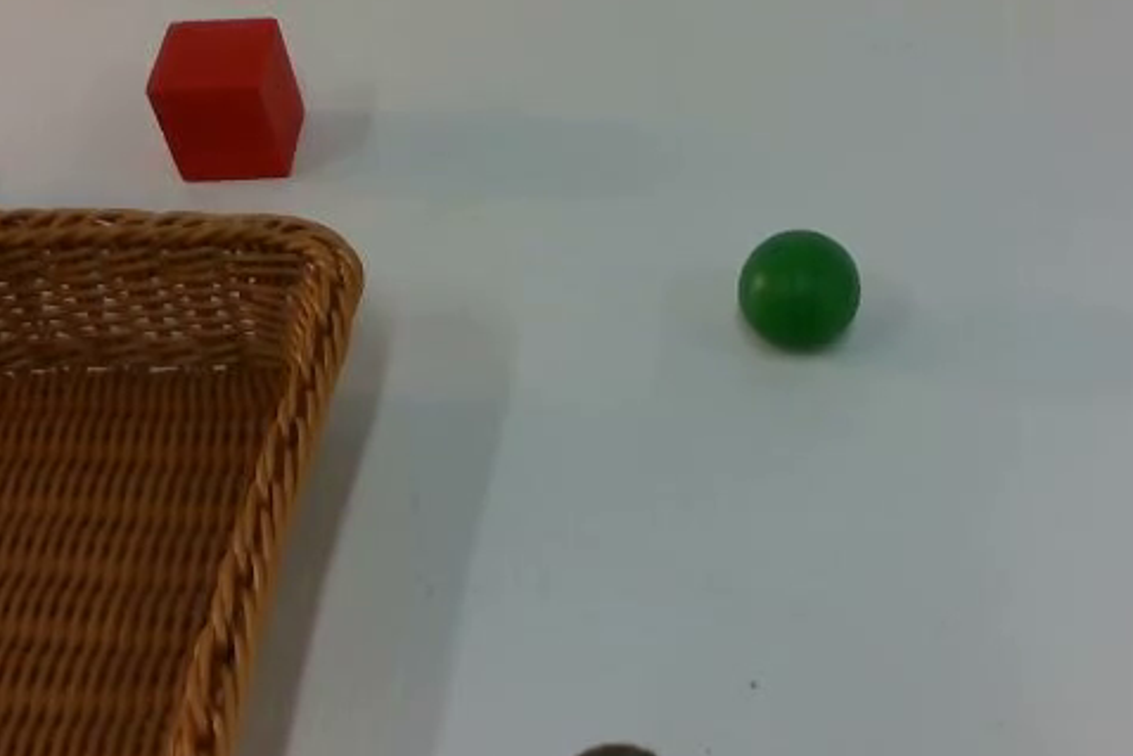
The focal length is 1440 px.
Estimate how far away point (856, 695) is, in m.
0.442
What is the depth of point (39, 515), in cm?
49.6
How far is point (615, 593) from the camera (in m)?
0.474
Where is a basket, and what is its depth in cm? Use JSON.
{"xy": [295, 394], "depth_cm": 45.9}
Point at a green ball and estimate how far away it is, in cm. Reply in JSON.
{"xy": [802, 290], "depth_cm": 51.5}
